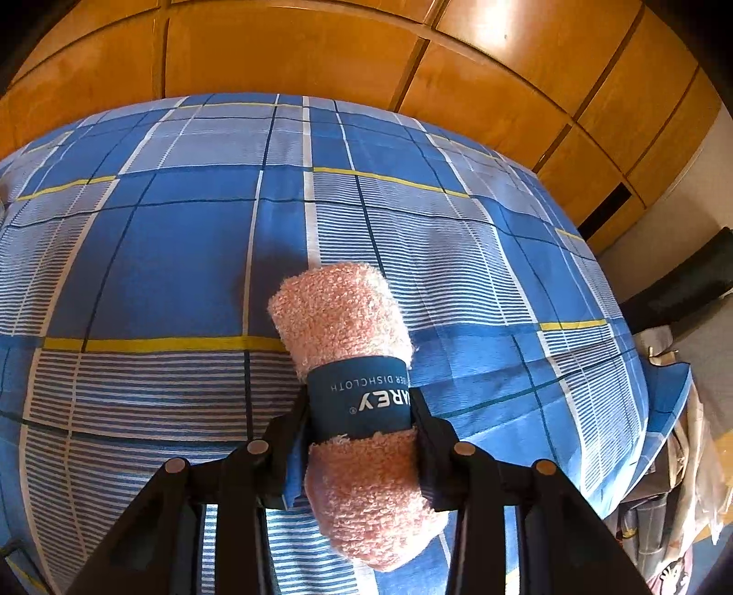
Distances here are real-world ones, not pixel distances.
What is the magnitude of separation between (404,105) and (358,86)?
8.4 cm

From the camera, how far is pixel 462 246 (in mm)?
211

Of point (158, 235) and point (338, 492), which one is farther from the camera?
point (158, 235)

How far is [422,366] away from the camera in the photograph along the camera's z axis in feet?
0.47

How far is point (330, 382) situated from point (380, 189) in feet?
0.59

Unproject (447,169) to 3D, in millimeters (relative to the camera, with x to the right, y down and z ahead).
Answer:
(102, -174, 284)

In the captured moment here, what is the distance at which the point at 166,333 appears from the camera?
0.11 meters

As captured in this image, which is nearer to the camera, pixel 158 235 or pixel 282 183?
pixel 158 235

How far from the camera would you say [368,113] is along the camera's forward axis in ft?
1.03

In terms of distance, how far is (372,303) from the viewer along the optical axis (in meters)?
0.11

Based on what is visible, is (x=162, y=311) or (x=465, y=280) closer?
(x=162, y=311)

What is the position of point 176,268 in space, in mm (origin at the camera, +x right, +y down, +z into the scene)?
(-102, -28, 130)

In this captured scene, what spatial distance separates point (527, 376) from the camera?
0.16 meters

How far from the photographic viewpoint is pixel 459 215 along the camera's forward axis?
0.23 metres

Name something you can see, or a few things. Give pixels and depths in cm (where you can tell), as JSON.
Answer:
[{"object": "plaid bedcover", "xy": [183, 252], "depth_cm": 13.6}, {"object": "dark blue paper band", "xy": [360, 396]}, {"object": "rolled pink dishcloth", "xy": [339, 321], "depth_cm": 10.7}]

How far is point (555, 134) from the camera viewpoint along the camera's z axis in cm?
40.7

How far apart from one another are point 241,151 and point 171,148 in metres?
0.07

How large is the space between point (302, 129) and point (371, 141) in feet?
0.25
